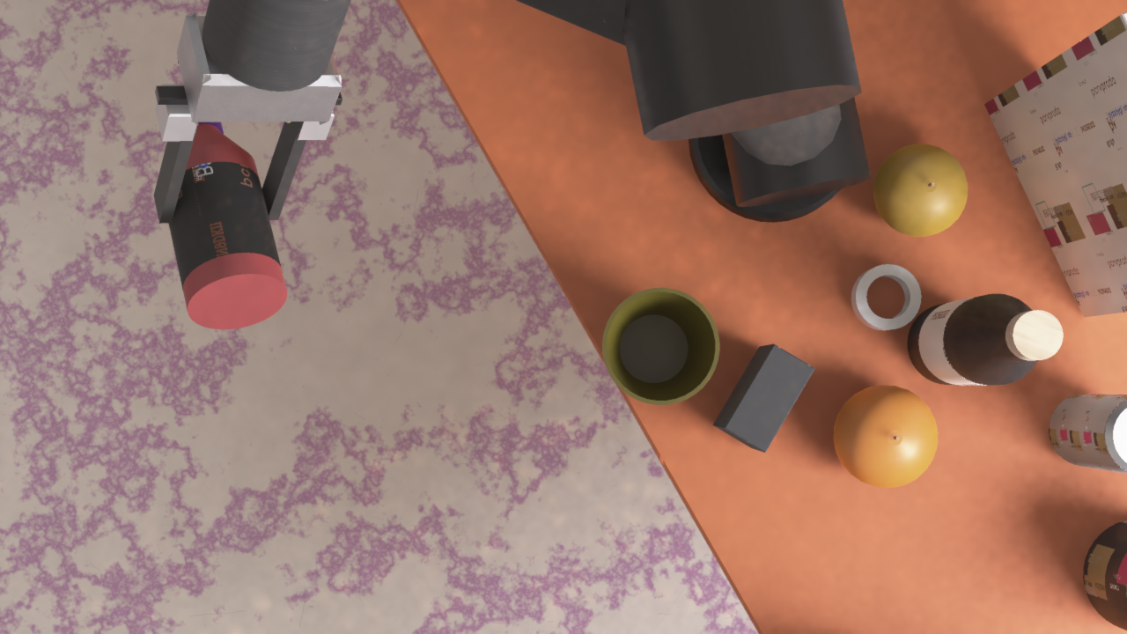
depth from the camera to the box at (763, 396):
113.3 cm
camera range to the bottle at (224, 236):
96.9 cm
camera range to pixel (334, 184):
213.4 cm
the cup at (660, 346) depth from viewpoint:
121.6 cm
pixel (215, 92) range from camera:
88.3 cm
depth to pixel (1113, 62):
96.7 cm
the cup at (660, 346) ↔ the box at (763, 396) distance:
11.1 cm
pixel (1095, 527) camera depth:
121.6 cm
